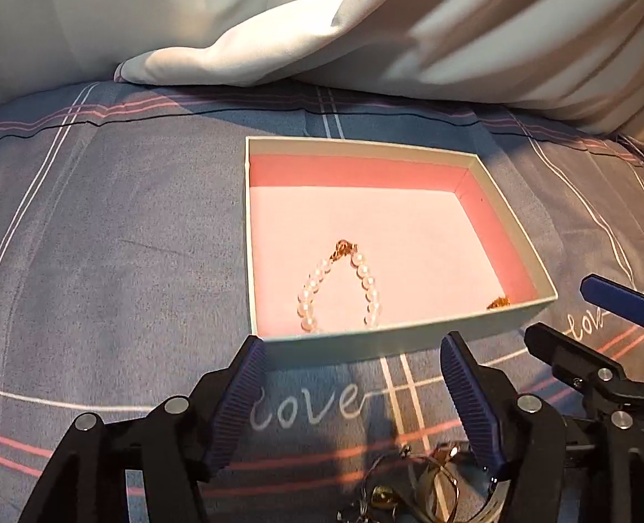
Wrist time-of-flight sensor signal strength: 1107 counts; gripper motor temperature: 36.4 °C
Depth estimate for the box near [399, 337], please. Answer in mm. Just the number.
175
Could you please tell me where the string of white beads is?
The string of white beads is in the open box.
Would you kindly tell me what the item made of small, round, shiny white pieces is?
A pearl-like bracelet
Which has more distance from the camera: the bedsheet near [78, 265] or the spot at [360, 450]?
bedsheet near [78, 265]
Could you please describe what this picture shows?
A robot's gripper fingers are near an open box with jewelry inside, resting on a patterned blue fabric with more metallic items in front of it.
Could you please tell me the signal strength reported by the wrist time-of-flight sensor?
The wrist time-of-flight sensor reports a signal strength of 1107 counts.
